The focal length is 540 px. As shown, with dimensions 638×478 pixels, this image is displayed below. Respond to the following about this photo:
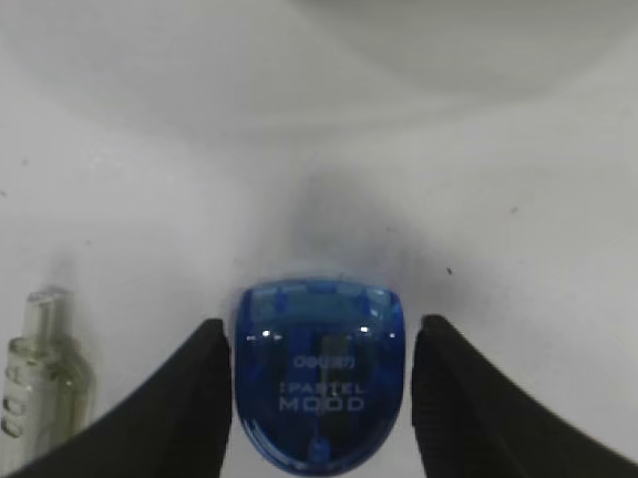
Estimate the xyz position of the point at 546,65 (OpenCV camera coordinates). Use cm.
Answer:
(5.3, -4.1, 12.7)

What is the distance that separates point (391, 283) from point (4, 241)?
0.09m

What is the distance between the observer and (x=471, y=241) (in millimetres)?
132

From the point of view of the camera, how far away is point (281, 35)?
123 millimetres

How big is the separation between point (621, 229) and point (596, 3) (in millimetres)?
54

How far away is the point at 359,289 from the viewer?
12.2 centimetres

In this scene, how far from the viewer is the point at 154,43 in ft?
0.40

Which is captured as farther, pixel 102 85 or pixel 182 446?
pixel 102 85

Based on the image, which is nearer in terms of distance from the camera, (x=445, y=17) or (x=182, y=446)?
(x=182, y=446)

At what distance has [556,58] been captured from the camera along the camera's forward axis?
0.13 metres

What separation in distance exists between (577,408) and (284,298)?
81 millimetres

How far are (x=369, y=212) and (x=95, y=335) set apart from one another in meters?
0.07

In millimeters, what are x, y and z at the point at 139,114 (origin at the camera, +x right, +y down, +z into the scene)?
(-41, -29, 125)

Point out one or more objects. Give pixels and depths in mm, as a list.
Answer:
- pencil sharpener [317,371]: 116 mm

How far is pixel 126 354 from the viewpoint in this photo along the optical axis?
0.13m

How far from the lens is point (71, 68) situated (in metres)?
0.12

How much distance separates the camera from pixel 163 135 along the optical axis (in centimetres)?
12.5

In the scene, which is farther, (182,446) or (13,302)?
(13,302)
